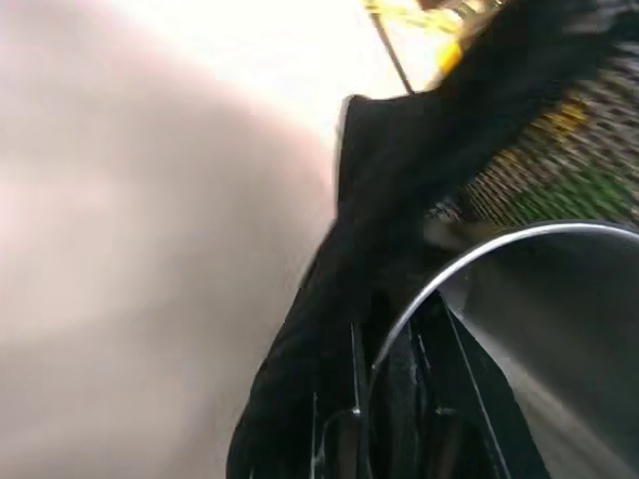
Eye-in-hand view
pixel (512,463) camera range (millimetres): 51
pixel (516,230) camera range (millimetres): 63
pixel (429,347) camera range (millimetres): 63
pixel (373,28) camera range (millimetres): 321
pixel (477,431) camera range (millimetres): 55
